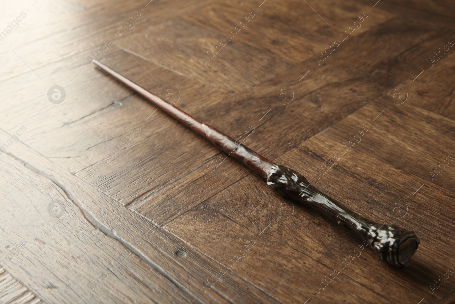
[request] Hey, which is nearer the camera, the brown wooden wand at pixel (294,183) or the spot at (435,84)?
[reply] Closer: the brown wooden wand at pixel (294,183)
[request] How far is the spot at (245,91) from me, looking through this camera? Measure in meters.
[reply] About 0.617 meters from the camera.
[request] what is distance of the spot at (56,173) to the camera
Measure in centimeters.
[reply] 52.2 centimeters.
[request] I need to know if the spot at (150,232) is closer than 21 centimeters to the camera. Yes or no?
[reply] no
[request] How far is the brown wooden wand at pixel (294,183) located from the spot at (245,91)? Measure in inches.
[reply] Around 6.7 inches, point to point.
